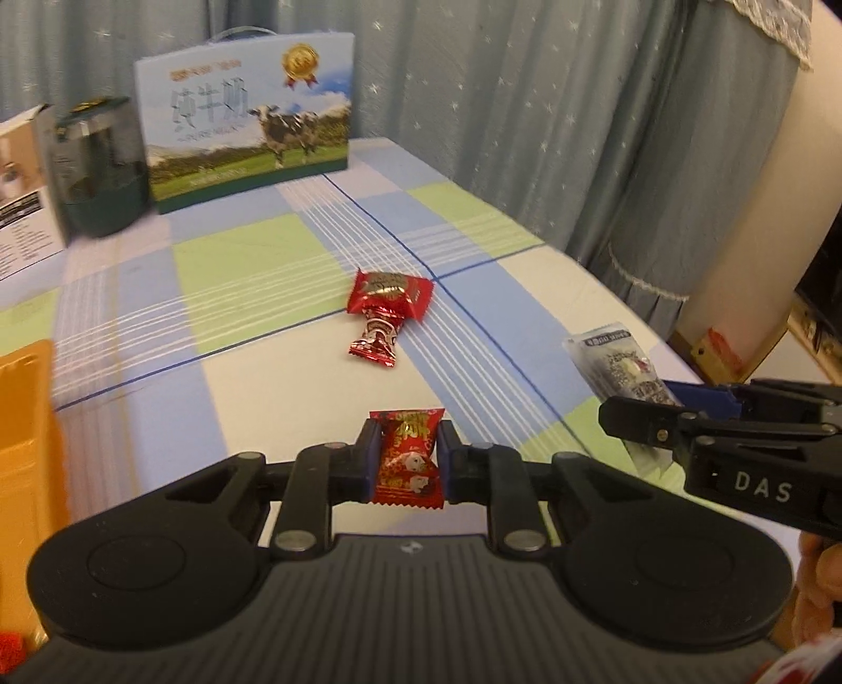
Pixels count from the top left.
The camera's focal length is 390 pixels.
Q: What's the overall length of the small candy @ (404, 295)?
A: Around 65 mm.
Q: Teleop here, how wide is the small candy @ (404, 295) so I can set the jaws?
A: Around 31 mm.
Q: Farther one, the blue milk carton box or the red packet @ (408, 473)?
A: The blue milk carton box.
